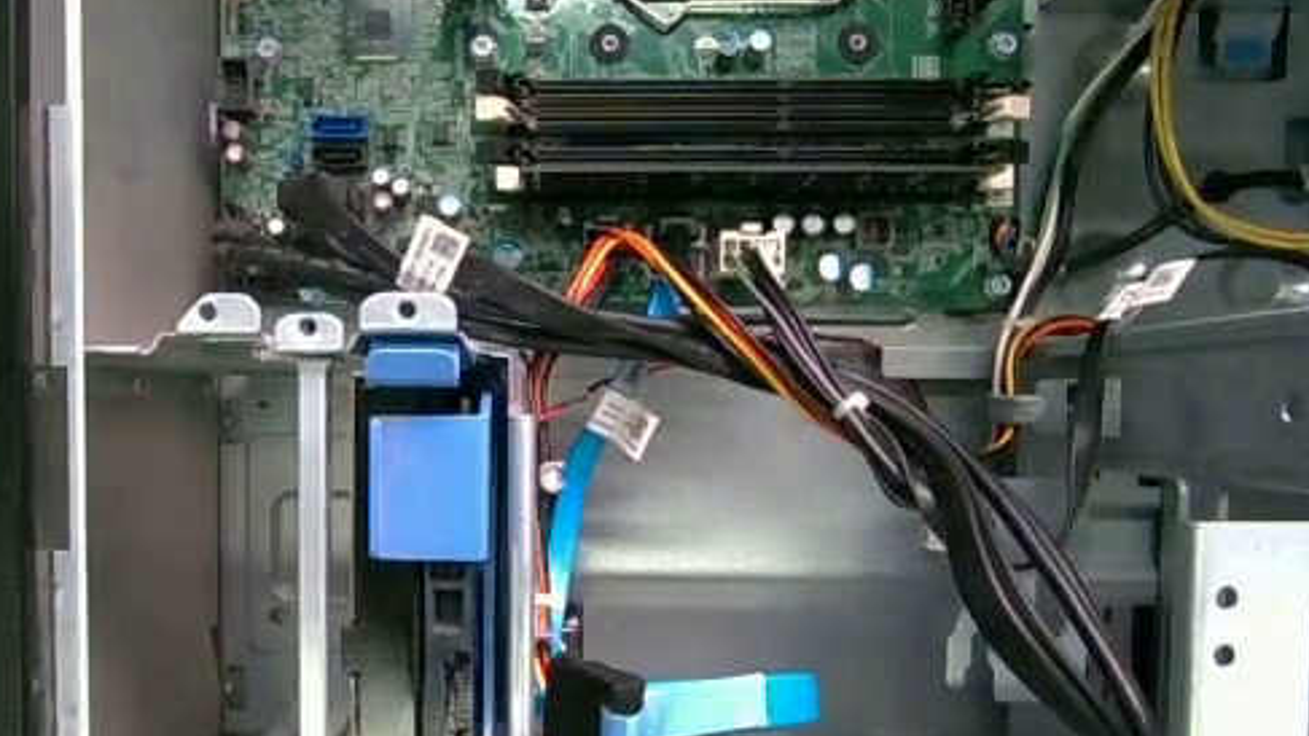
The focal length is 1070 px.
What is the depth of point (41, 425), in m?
0.181
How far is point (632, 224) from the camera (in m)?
0.321
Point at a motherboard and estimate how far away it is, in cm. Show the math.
Position in the image: (716, 25)
Opposite edges: (224, 55), (1025, 55)
Span in pixels = 1025 − 224 = 801 px
Real span ≈ 24.3 cm
Distance from the camera = focal length × real span ÷ span in pixels = 1070 × 24.3 ÷ 801 = 32.5 cm
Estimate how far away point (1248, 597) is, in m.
0.180
